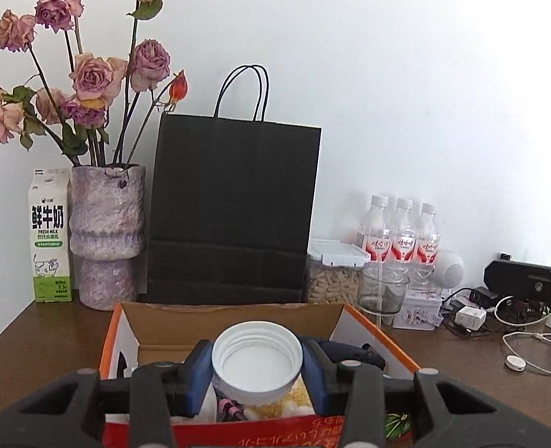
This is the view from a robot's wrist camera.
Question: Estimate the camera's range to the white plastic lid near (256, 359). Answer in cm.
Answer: About 13.9 cm.

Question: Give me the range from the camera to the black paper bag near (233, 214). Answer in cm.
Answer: About 56.1 cm.

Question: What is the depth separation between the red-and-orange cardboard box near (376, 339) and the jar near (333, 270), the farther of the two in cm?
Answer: About 16.4 cm.

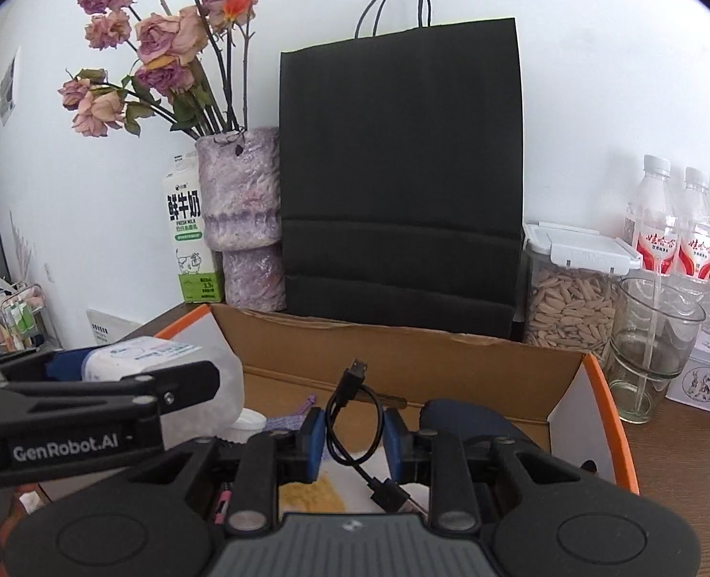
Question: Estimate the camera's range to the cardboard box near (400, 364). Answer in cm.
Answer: About 27.1 cm.

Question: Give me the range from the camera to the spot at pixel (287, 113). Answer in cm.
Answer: About 35.3 cm.

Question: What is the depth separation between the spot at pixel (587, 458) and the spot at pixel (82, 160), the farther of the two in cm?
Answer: About 57.3 cm.

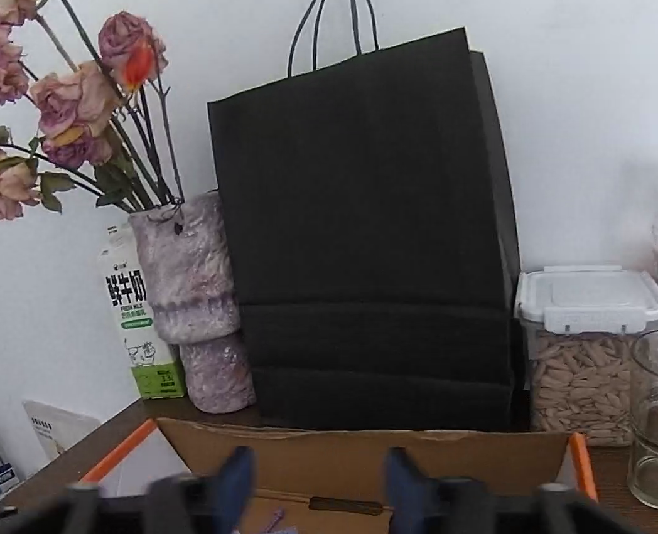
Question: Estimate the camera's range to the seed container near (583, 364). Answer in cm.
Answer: About 31.1 cm.

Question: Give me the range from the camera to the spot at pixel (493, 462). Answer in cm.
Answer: About 26.6 cm.

